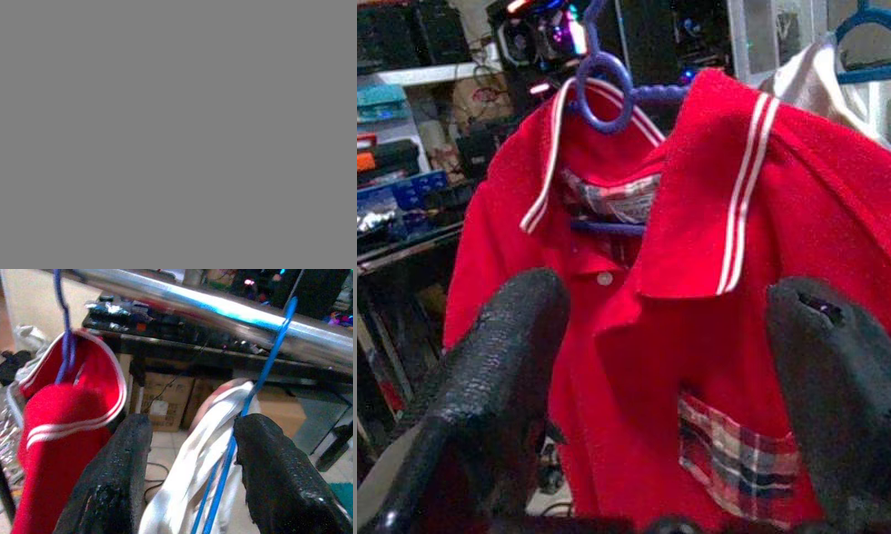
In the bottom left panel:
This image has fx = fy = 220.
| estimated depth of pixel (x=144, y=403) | 1.23 m |
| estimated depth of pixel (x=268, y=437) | 0.08 m |
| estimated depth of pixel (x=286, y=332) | 0.14 m |
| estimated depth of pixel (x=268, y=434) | 0.08 m |
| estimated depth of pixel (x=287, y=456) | 0.07 m |
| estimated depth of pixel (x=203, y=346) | 0.78 m |
